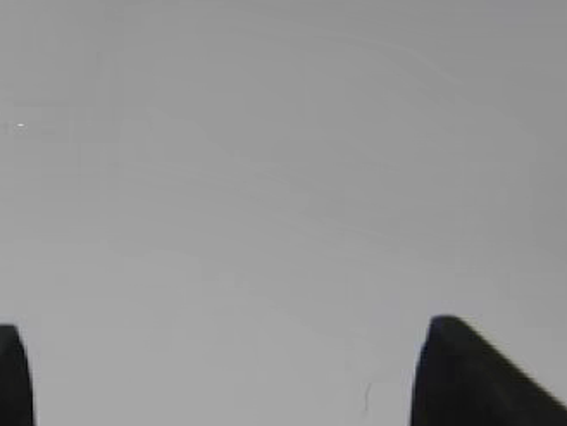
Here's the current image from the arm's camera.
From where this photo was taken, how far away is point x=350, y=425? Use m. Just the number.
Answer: 0.340
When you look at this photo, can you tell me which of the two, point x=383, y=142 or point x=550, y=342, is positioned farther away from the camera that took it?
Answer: point x=383, y=142
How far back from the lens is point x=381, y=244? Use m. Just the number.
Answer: 0.397
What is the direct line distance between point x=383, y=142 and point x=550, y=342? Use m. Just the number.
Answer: 0.128
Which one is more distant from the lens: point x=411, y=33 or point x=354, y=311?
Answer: point x=411, y=33
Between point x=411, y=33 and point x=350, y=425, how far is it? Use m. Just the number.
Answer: 0.245
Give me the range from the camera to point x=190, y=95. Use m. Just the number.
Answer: 0.440
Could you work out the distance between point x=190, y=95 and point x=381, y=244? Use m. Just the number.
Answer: 0.128
